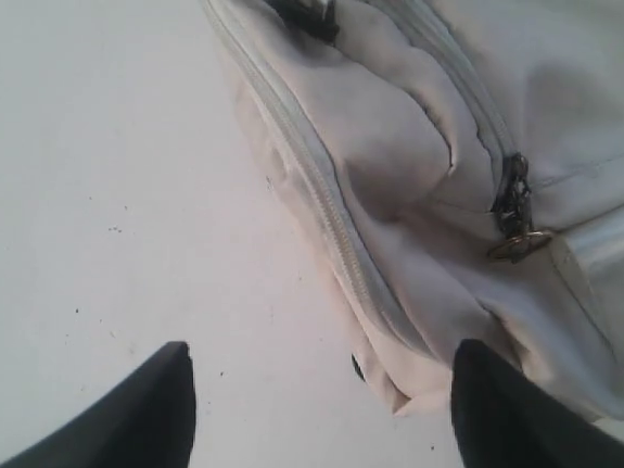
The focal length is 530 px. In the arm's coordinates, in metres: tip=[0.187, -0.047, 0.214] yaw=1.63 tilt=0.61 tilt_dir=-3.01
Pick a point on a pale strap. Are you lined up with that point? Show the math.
Pale strap: at (610, 260)
Going straight down, the gripper lands at: (334, 373)
Offset right in the picture: about 0.106 m
Offset up in the picture: about 0.043 m
Picture right, in the arm's axes = (cos(yaw), sin(yaw)) = (cos(1.63), sin(1.63)) = (-0.059, 0.998)
Picture up, in the arm's axes = (-sin(yaw), cos(yaw)) = (-0.998, -0.059)
Move = offset right * picture right + offset up * picture up = 0.106 * (-0.059, 0.998) + 0.043 * (-0.998, -0.059) = (-0.049, 0.103) m
Goal = tip + move = (0.187, -0.047) + (-0.049, 0.103) = (0.138, 0.056) m
Length of the move = sqrt((-0.049)^2 + 0.103^2) = 0.114 m
Lined up (within 0.02 m)? 0.114 >= 0.02, so no
